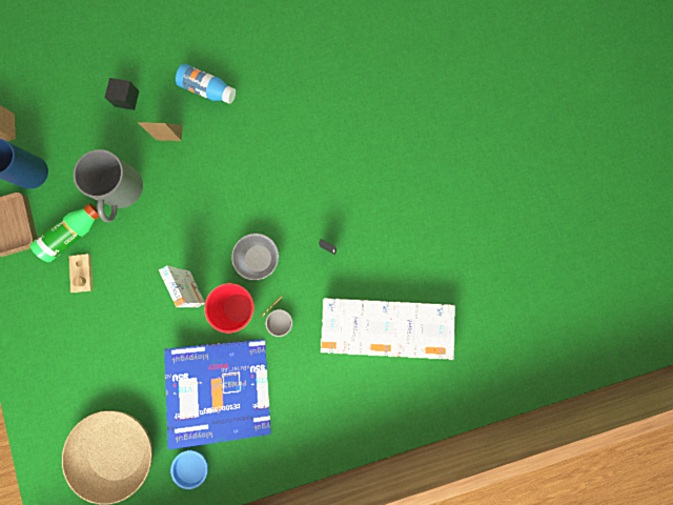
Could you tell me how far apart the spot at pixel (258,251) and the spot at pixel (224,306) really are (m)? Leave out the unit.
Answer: 0.122
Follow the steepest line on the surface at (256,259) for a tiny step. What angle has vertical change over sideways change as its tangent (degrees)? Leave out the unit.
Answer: 0
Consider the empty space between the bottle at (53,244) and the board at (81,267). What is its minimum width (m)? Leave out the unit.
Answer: 0.013
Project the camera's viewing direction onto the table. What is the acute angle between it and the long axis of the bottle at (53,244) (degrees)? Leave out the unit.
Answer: 50
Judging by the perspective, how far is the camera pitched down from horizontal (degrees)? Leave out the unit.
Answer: 83
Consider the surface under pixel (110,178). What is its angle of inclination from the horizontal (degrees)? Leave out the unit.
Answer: 0
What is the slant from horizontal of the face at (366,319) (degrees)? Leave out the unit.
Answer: 0
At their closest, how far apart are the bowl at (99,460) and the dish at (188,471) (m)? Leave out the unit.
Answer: 0.035
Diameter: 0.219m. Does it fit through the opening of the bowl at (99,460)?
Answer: No.
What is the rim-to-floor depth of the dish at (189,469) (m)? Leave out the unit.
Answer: 0.013
